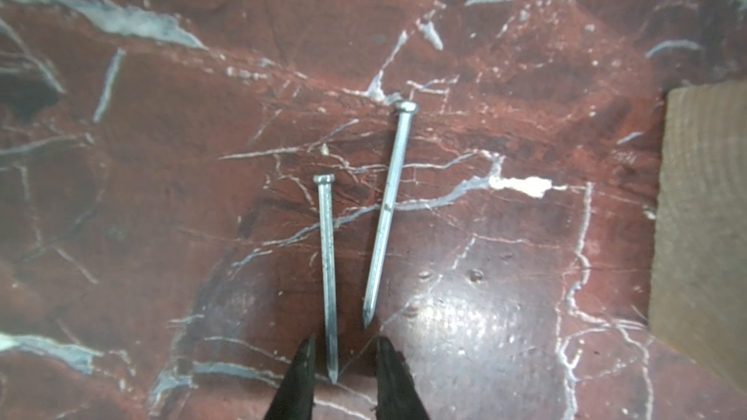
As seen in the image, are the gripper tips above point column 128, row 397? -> yes
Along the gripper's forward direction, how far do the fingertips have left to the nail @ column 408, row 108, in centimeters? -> 2.0
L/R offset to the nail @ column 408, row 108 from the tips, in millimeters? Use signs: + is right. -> 18
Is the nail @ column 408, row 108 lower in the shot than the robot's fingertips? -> no
